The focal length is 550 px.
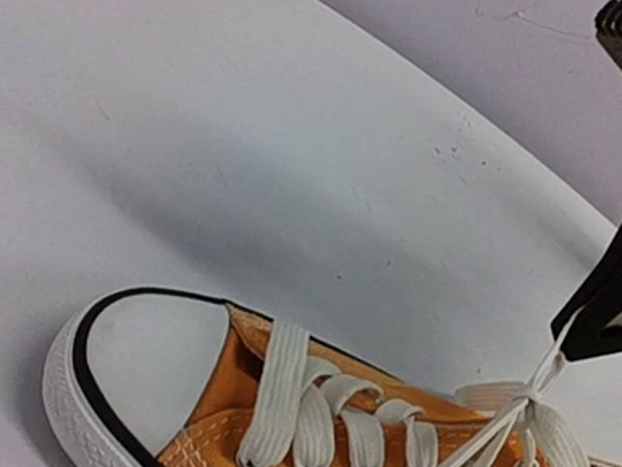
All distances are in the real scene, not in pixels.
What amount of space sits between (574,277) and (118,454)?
0.387 m

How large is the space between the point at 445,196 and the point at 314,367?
26.0 cm

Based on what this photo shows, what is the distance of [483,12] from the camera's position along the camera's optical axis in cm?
54.2

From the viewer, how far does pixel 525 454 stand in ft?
0.497

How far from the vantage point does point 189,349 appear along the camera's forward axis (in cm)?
16.1

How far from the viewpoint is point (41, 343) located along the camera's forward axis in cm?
18.2

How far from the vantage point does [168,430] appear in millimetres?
144

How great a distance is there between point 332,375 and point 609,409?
0.252m

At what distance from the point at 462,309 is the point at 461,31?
1.220 ft

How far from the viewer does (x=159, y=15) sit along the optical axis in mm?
388

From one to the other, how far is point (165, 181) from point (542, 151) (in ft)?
1.527

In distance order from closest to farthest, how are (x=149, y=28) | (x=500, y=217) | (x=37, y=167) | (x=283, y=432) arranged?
(x=283, y=432) → (x=37, y=167) → (x=149, y=28) → (x=500, y=217)

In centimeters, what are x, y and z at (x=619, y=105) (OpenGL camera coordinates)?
(33.5, 14.7, -52.9)

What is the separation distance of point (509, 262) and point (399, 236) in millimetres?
100

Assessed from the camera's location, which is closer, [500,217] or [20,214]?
[20,214]

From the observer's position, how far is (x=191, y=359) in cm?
15.9

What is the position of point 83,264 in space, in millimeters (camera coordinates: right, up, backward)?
(-94, -11, -214)

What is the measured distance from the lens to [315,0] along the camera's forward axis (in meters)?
0.569

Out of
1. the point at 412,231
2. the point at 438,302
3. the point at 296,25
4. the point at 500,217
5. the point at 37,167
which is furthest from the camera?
the point at 296,25

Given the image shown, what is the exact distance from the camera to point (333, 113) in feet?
1.317

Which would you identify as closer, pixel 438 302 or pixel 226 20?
pixel 438 302

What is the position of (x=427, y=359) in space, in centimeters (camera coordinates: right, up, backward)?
(5.8, -6.3, -26.8)

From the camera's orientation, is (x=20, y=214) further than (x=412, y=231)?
No
